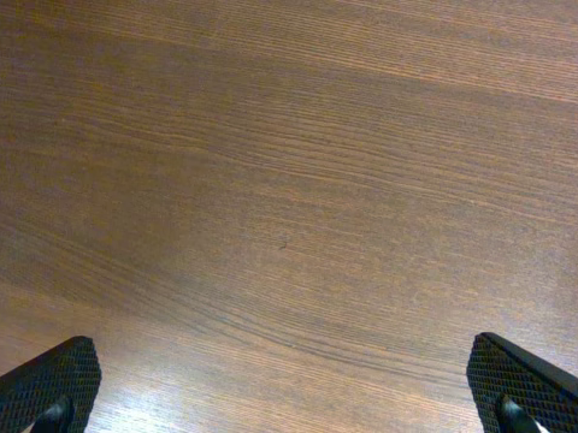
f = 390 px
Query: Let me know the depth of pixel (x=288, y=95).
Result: Approx. 37.4 cm.
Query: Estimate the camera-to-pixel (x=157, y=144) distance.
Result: Approx. 39.1 cm.
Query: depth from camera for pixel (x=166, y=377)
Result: Approx. 38.5 cm.
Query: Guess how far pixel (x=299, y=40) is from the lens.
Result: Approx. 37.3 cm.
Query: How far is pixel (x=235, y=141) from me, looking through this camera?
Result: Approx. 38.0 cm.
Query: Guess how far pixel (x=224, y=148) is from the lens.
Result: Approx. 38.1 cm.
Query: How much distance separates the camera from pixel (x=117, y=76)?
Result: Approx. 39.9 cm.
